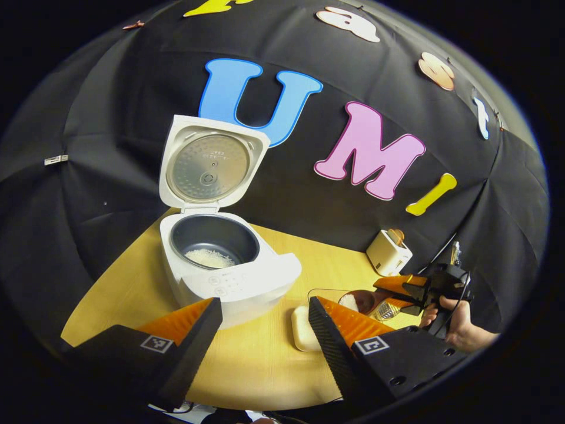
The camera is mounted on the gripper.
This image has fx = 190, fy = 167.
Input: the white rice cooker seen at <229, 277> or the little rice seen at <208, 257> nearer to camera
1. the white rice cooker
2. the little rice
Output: 1.
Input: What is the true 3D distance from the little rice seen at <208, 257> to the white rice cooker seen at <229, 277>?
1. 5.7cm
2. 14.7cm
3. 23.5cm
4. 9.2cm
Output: 3.
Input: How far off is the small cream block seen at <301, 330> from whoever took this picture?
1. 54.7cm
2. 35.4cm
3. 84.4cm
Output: 2.
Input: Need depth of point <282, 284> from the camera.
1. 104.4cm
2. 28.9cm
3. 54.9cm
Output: 2.
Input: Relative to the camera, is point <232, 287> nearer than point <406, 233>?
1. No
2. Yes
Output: 2.
